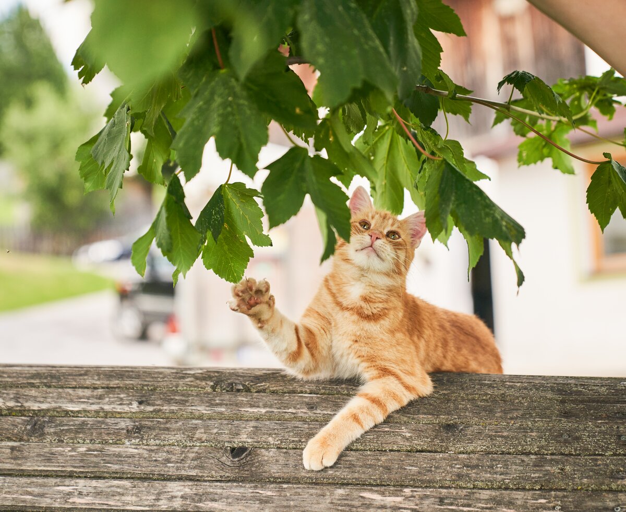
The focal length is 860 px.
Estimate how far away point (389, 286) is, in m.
1.627
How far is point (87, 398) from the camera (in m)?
1.278
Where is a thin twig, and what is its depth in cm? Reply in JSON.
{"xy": [501, 104], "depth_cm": 115.2}
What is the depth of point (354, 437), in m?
1.210
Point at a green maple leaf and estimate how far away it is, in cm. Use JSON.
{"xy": [467, 211], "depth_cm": 92.0}
